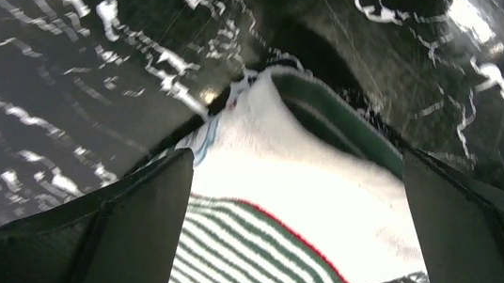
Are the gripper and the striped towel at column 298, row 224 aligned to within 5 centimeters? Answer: no
